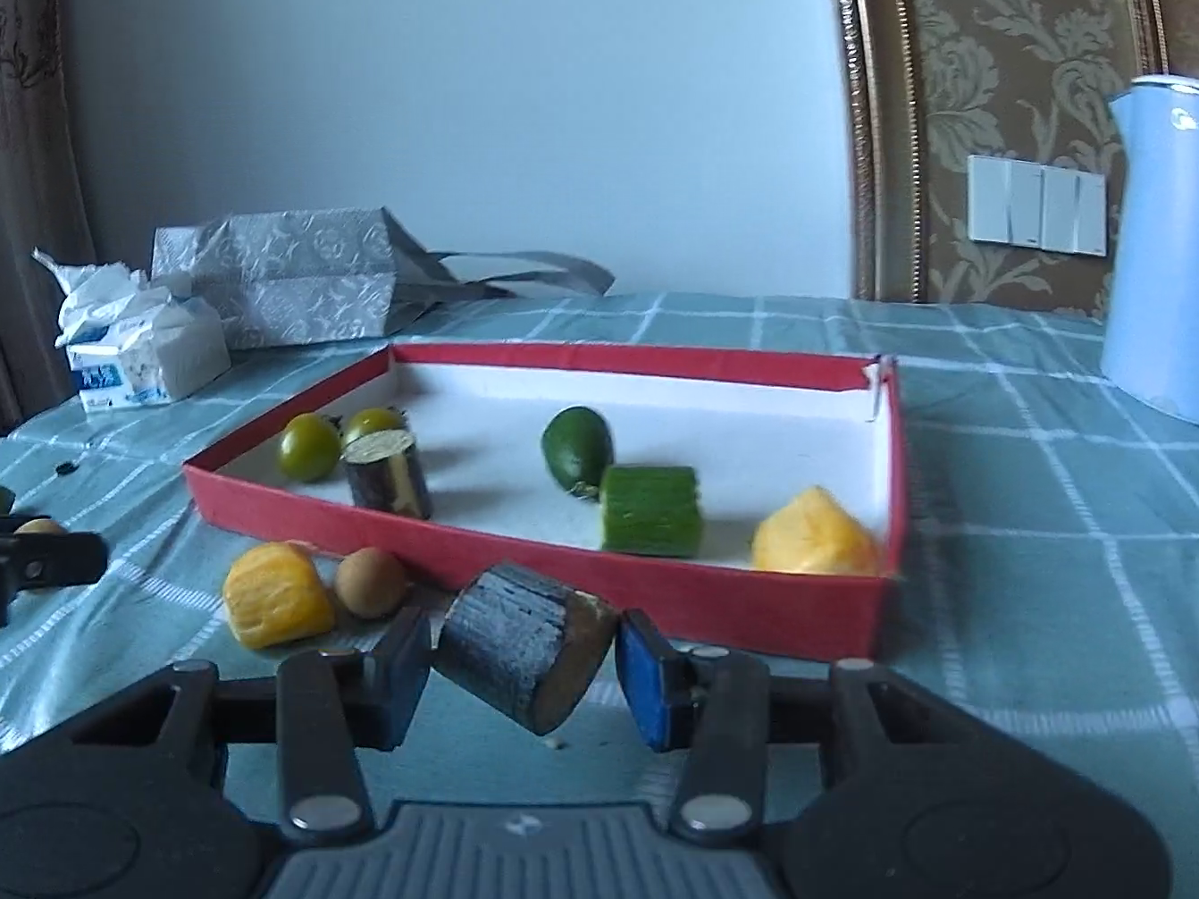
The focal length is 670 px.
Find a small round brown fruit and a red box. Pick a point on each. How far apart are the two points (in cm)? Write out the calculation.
Small round brown fruit: at (373, 583), depth ≈ 22.7 cm
Red box: at (785, 425), depth ≈ 32.4 cm
Difference in the image plane ≈ 19.7 cm
Depth difference = 32.4 − 22.7 = 9.7 cm
Straight-line distance = √(difference in the image plane² + depth difference²) = √(19.7² + 9.7²) = 22.0 cm
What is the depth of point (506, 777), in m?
0.168
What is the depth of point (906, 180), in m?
0.532
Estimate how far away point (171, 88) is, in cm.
85.3
